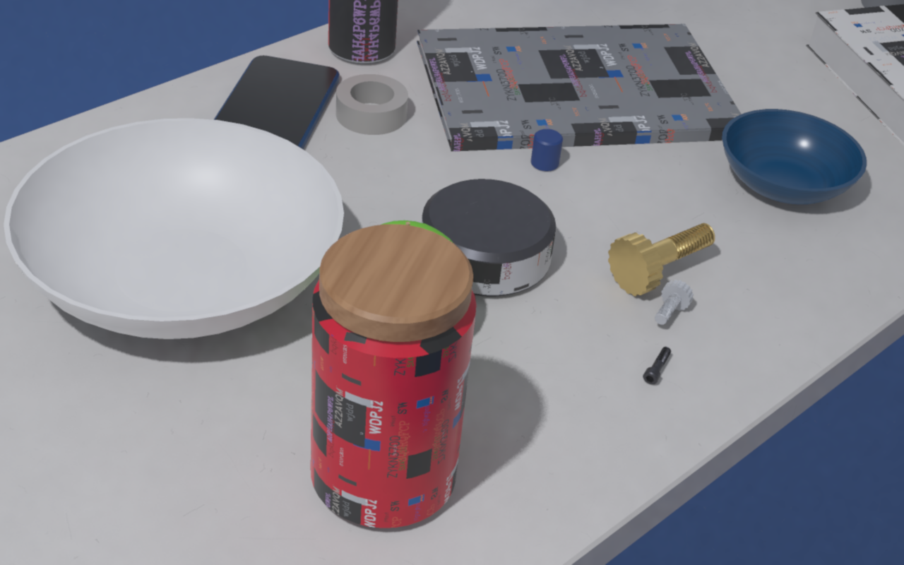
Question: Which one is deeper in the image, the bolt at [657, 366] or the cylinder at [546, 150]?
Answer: The cylinder.

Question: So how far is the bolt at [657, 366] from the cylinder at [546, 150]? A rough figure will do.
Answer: 21 cm.

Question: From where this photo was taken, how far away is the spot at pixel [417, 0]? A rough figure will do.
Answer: 110 cm.

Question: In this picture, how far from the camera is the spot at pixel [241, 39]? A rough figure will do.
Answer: 255 cm.

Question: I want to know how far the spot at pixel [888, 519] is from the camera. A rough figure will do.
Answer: 174 cm.

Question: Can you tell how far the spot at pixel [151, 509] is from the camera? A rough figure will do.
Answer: 67 cm.

